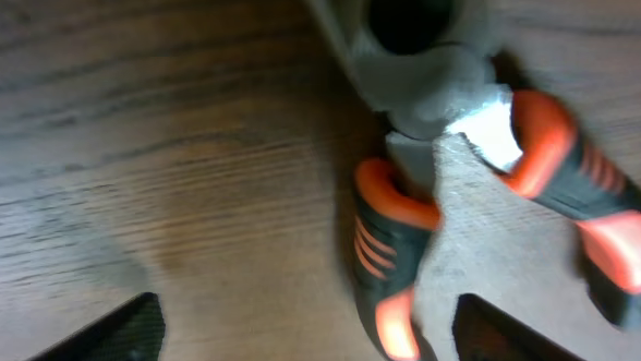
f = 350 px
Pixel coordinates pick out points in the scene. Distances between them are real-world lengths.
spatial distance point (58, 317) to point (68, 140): 2.7in
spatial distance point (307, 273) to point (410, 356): 1.6in
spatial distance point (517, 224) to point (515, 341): 1.6in
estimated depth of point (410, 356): 4.2in
